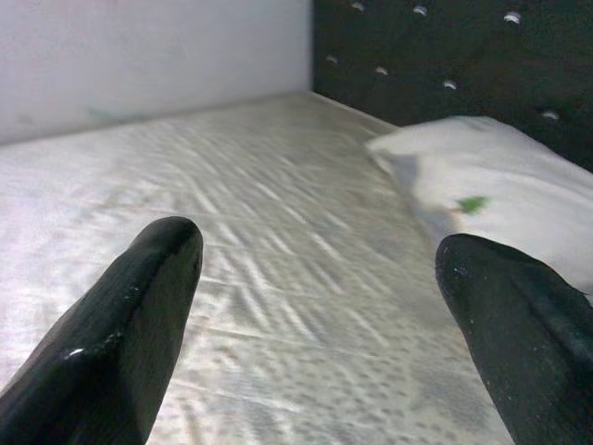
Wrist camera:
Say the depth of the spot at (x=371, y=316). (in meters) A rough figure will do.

The camera is 0.59 m from the spot at (x=371, y=316).

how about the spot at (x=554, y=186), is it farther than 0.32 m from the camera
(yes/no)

Yes.

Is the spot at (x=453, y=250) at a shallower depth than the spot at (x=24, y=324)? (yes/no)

Yes.

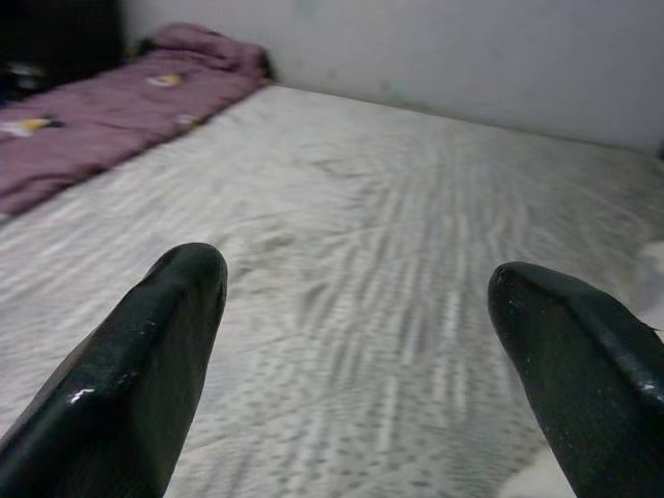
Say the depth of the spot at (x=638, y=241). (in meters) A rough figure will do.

The camera is 0.87 m from the spot at (x=638, y=241).

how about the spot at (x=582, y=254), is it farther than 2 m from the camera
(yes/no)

No.

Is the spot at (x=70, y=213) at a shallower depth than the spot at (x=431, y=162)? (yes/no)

Yes.

